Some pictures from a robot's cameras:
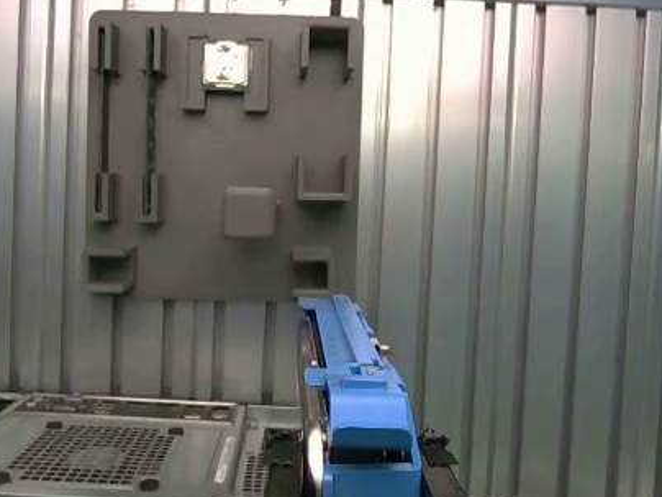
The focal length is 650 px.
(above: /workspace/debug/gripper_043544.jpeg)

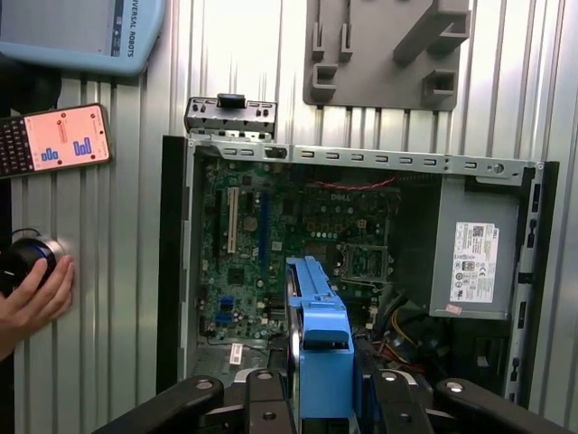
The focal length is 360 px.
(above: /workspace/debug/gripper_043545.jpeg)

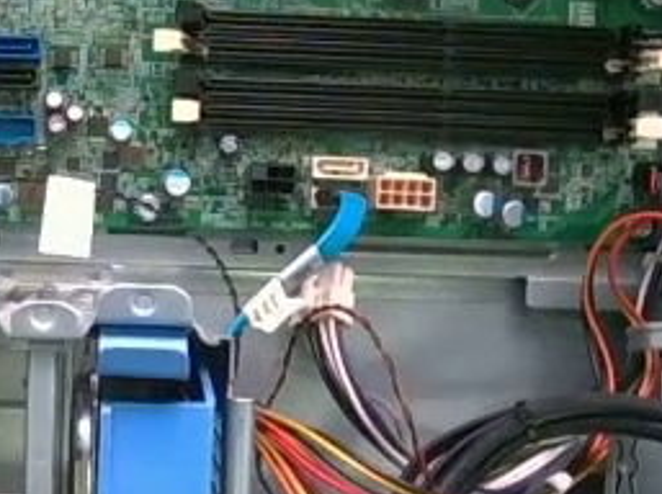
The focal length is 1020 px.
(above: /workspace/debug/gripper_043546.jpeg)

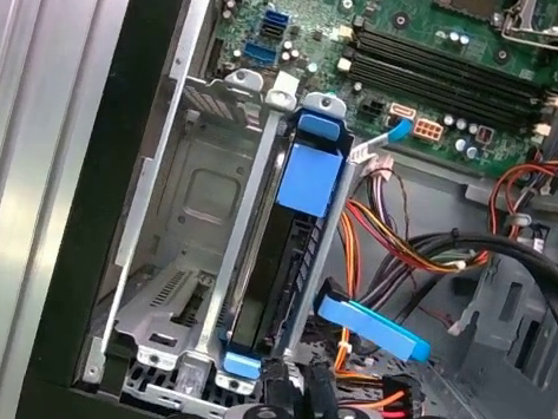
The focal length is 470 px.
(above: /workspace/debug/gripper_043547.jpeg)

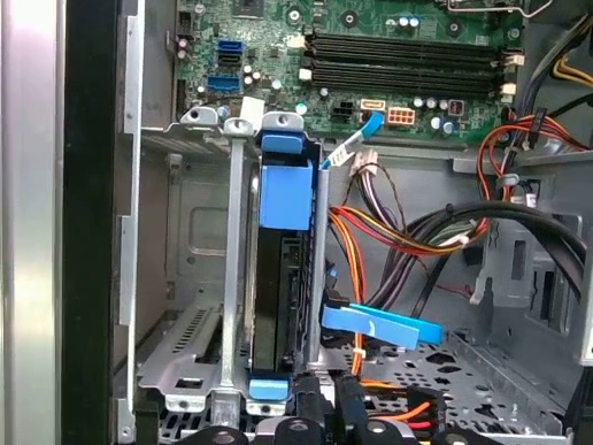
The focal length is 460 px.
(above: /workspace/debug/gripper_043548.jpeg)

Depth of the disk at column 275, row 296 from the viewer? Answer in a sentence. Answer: The distance from the camera to the disk at column 275, row 296 comes out to 200 mm.
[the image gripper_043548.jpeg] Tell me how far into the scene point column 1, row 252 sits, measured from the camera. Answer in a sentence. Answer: From the lens, point column 1, row 252 is about 346 mm away.
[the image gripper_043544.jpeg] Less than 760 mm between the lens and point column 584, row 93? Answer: Yep
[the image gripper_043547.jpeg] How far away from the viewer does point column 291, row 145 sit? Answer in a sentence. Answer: From the lens, point column 291, row 145 is about 198 mm away.
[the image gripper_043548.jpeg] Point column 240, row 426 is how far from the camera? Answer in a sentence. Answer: Relative to the camera, point column 240, row 426 sits at a depth of 203 mm.
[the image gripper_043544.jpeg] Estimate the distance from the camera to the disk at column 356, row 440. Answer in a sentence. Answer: The range from the camera to the disk at column 356, row 440 is 137 mm.
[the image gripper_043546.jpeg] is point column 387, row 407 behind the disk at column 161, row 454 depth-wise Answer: Yep
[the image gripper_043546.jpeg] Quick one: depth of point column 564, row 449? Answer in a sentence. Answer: The camera is separated from point column 564, row 449 by 314 mm.
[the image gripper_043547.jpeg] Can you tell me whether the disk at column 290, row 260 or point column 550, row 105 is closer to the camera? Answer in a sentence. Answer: Comparing the disk at column 290, row 260 with point column 550, row 105, the nearer to the camera is the disk at column 290, row 260.
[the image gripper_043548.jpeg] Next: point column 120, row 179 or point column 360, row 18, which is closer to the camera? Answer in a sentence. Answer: Comparing point column 120, row 179 and point column 360, row 18, the smaller distance from the camera belongs to point column 120, row 179.
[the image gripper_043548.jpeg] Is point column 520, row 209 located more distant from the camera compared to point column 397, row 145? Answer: Nope
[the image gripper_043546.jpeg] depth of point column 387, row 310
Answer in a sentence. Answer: The estimated depth of point column 387, row 310 from the camera is 350 mm.
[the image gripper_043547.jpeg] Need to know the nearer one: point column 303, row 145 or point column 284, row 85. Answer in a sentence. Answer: Point column 303, row 145 and point column 284, row 85 differ in depth, and the closer of them is point column 303, row 145.
